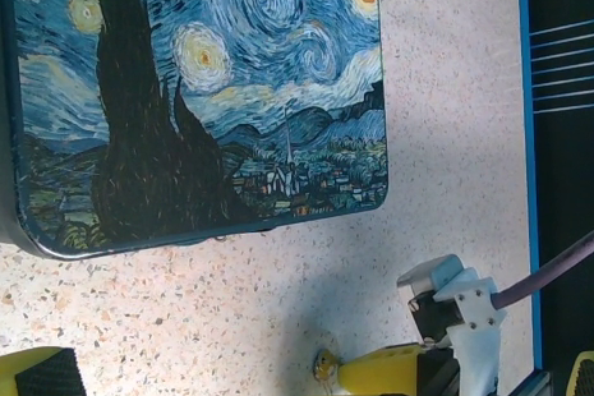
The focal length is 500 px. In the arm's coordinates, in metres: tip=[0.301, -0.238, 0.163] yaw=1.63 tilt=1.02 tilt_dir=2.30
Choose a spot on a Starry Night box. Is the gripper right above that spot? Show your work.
Starry Night box: at (162, 61)
Going straight down, the gripper lands at: (13, 302)
Gap right in the picture: about 0.013 m
Gap up in the picture: about 0.080 m
Picture right, in the arm's axes = (cos(yaw), sin(yaw)) = (cos(1.63), sin(1.63)) = (-0.059, 0.998)
Picture up, in the arm's axes = (-sin(yaw), cos(yaw)) = (-0.998, -0.059)
Move = gap right * picture right + gap up * picture up = 0.013 * (-0.059, 0.998) + 0.080 * (-0.998, -0.059) = (-0.081, 0.008) m
New position = tip + move = (0.301, -0.238) + (-0.081, 0.008) = (0.220, -0.230) m
Distance to move = sqrt((-0.081)^2 + 0.008^2) = 0.081 m
Lined up (within 0.02 m)? 0.081 >= 0.02, so no
